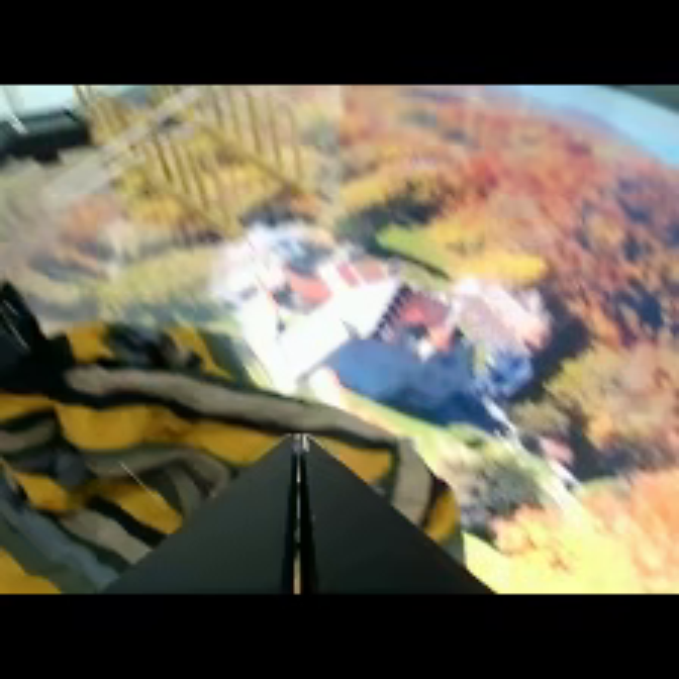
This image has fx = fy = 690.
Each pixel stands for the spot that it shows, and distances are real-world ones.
Prompt: Now find how far the point at (x=253, y=140) is from the point at (x=310, y=216). No need to be exact.
Response: 0.18 metres

Prompt: Find the depth of the point at (x=253, y=140). No need to be exact.
Response: 0.88 metres

Prompt: Tell me the distance between the camera and the point at (x=413, y=162). No need to be exact.
Response: 0.80 metres

Prompt: How far away from the viewer does the point at (x=104, y=216) sit? No need to be exact.
Response: 0.81 metres

Prompt: depth from camera for the point at (x=162, y=186)
No need to be exact.
Response: 0.83 metres

Prompt: I need the actual distance from the point at (x=162, y=186) to the point at (x=328, y=195), not the on-screen one. No need to be exact.
Response: 0.21 metres

Prompt: Could you estimate how far the point at (x=428, y=143) is from the camera? No need to be exact.
Response: 0.82 metres

Prompt: How far do you reckon the point at (x=413, y=162) is from the point at (x=104, y=216)? No need to be exact.
Response: 0.36 metres

